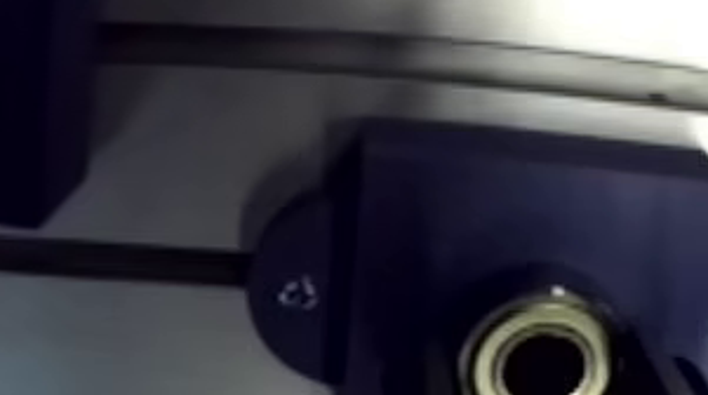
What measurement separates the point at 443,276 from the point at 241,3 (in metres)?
0.068

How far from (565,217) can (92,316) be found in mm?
111

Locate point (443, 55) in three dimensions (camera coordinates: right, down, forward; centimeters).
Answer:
(1.9, -3.0, 18.7)

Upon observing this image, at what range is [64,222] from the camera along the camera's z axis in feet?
0.649

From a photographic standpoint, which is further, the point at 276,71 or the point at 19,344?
the point at 19,344

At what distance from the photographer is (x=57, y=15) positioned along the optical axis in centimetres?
15.5

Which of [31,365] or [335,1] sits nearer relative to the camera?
[335,1]

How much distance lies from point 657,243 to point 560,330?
2.6 cm

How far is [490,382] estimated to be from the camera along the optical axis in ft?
0.566

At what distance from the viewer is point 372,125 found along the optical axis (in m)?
0.180

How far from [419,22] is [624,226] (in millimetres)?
58

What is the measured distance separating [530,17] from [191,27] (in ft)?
0.232

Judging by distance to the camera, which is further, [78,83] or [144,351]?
[144,351]

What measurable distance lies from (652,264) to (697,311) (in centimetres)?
1.5

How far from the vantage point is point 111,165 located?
0.193 metres

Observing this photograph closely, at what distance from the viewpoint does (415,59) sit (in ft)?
0.616

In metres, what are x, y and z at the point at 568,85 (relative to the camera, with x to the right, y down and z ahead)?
(0.045, -0.024, 0.189)

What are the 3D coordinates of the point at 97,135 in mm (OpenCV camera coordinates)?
(-56, -14, 191)

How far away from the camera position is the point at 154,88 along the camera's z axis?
0.187 metres

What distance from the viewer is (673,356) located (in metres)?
0.170

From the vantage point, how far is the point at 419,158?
0.165 metres
